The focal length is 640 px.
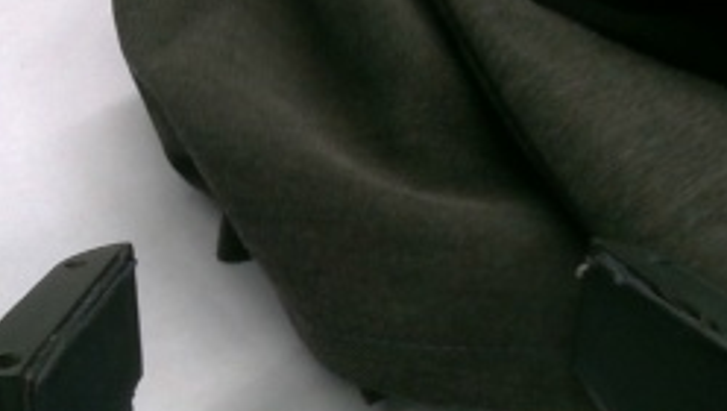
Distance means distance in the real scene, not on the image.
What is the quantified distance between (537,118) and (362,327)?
0.170ft

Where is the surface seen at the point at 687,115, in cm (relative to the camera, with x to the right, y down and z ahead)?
(6.2, -1.7, 13.3)

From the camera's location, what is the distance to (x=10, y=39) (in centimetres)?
20.0

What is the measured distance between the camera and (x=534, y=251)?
120 mm

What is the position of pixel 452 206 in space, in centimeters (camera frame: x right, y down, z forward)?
(1.6, 0.0, 12.0)

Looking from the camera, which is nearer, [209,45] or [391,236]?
[391,236]

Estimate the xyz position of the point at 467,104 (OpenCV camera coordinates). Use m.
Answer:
(0.022, -0.021, 0.141)

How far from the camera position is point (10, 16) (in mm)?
208

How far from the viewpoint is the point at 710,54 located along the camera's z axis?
0.165 metres

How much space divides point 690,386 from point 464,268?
4.3 centimetres

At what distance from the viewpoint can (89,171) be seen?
6.75 inches

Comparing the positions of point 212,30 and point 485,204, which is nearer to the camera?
point 485,204

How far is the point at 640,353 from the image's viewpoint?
0.289ft

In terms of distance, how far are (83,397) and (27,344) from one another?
12mm

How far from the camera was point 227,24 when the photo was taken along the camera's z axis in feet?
0.546

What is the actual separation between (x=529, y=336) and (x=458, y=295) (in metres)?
0.015

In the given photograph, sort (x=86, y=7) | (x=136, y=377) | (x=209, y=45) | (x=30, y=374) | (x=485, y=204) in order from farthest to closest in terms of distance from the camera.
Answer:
(x=86, y=7)
(x=209, y=45)
(x=485, y=204)
(x=136, y=377)
(x=30, y=374)

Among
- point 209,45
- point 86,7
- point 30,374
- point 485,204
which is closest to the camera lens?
point 30,374

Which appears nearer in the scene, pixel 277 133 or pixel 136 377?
pixel 136 377

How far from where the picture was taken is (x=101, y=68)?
0.200 m

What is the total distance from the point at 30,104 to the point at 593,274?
0.164m

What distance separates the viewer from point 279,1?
174mm

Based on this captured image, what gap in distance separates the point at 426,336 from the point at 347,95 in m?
0.064
